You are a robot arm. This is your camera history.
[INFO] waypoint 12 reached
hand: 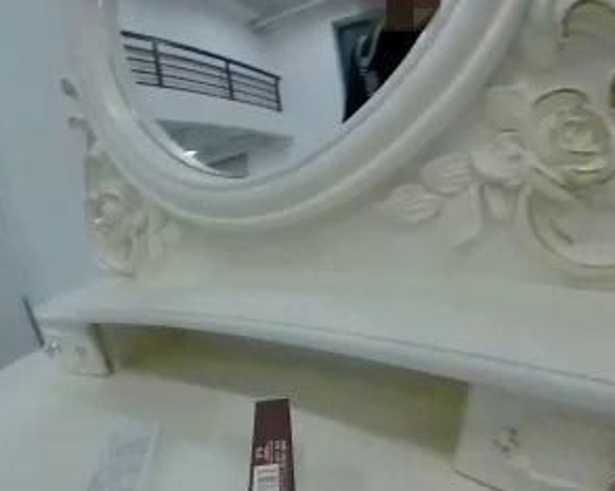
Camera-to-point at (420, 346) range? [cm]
The depth is 14.0 cm.
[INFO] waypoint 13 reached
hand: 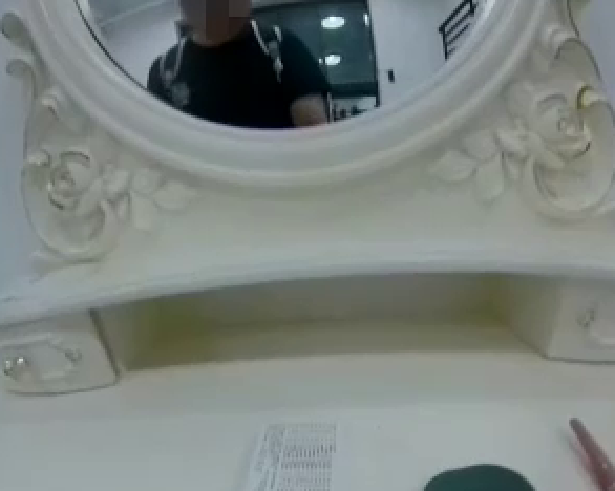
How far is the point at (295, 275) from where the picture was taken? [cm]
Around 21.9 cm.
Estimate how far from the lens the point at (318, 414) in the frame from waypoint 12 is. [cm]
It's about 22.4 cm away.
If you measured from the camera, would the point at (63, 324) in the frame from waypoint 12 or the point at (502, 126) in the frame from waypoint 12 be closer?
The point at (502, 126) in the frame from waypoint 12 is closest.
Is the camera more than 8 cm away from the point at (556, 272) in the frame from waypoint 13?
yes
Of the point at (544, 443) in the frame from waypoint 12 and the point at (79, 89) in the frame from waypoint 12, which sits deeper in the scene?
I'd go with the point at (79, 89) in the frame from waypoint 12.
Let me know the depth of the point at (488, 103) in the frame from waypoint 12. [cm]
The camera is 21.1 cm from the point at (488, 103) in the frame from waypoint 12.
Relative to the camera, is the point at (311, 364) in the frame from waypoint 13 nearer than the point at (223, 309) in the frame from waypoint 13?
yes
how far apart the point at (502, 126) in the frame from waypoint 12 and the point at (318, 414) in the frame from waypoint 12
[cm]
The distance is about 24.9 cm.
